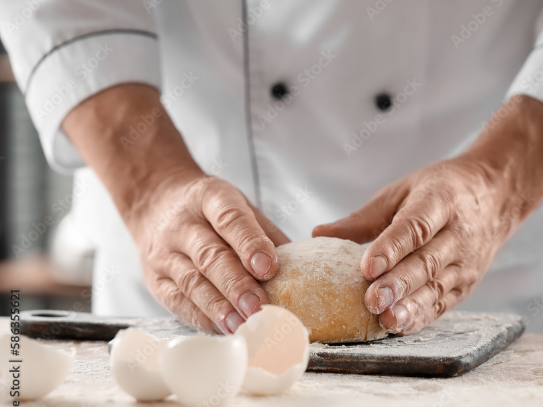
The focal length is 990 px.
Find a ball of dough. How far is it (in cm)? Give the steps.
Position in the image: (325, 289)
Edges: (285, 244), (368, 339)
Apparent span = √((368 − 285)² + (339 − 244)²) = 126 px
True span ≈ 8.7 cm
Distance = focal length × true span / apparent span = 990 × 8.7 / 126 = 68.4 cm
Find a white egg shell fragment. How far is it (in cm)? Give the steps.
Position in the image: (274, 350)
Edges: (270, 393), (278, 306)
Apparent span = √((278 − 270)² + (393 − 306)²) = 87 px
True span ≈ 5.2 cm
Distance = focal length × true span / apparent span = 990 × 5.2 / 87 = 59.2 cm
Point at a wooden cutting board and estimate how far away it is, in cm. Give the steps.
Position in the image: (355, 359)
Edges: (21, 326), (504, 346)
Apparent span = √((504 − 21)² + (346 − 326)²) = 483 px
True span ≈ 32.5 cm
Distance = focal length × true span / apparent span = 990 × 32.5 / 483 = 66.6 cm
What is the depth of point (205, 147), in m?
0.89
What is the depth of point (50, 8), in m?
0.83
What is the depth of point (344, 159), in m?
0.86
